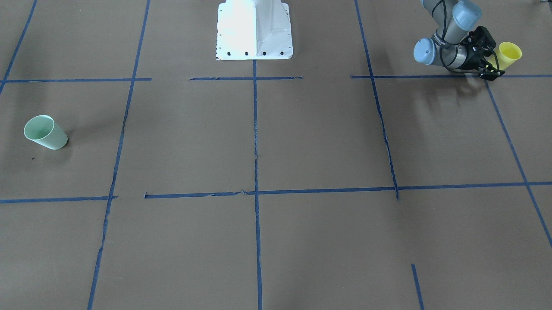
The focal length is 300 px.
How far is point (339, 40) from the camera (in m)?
1.08
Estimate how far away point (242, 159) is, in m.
0.88
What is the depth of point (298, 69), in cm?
101.8
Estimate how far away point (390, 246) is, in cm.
78.7
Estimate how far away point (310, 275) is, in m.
0.75
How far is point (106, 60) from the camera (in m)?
1.00
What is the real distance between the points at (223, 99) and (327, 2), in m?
0.59
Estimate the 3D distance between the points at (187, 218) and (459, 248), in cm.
73.2
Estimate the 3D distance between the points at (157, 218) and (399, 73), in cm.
90.3
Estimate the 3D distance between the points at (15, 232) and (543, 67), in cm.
174.0
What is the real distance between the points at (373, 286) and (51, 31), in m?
1.33
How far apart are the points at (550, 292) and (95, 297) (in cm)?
112.9
